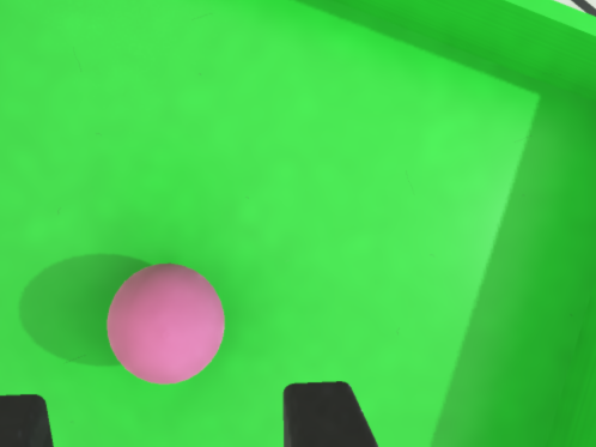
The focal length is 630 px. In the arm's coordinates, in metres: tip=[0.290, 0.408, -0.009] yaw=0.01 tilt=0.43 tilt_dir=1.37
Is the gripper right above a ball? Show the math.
Ball: at (165, 324)
Going straight down, the gripper lands at: (168, 338)
Error right in the image ≈ 0.000 m
Error up in the image ≈ 0.003 m
Image right, in the arm's axes = (cos(yaw), sin(yaw)) = (cos(0.01), sin(0.01)) = (1.000, 0.010)
Image up, in the arm's axes = (-sin(yaw), cos(yaw)) = (-0.010, 1.000)
Move = error right × image right + error up × image up = 0.000 × (1.000, 0.010) + 0.003 × (-0.010, 1.000) = (0.000, 0.003) m
Goal = tip + move = (0.290, 0.408) + (0.000, 0.003) = (0.290, 0.411) m
Distance to move = √(0.000² + 0.003²) = 0.003 m
Lined up (within 0.02 m)? 0.003 < 0.02, so yes
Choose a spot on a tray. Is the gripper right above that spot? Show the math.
Tray: at (218, 144)
Going straight down, the gripper lands at: (168, 338)
Error right in the image ≈ 0.016 m
Error up in the image ≈ 0.049 m
Image right, in the arm's axes = (cos(yaw), sin(yaw)) = (cos(0.01), sin(0.01)) = (1.000, 0.010)
Image up, in the arm's axes = (-sin(yaw), cos(yaw)) = (-0.010, 1.000)
Move = error right × image right + error up × image up = 0.016 × (1.000, 0.010) + 0.049 × (-0.010, 1.000) = (0.016, 0.049) m
Goal = tip + move = (0.290, 0.408) + (0.016, 0.049) = (0.306, 0.457) m
Distance to move = √(0.016² + 0.049²) = 0.052 m
Lined up (within 0.02 m)? 0.052 ≥ 0.02, so no
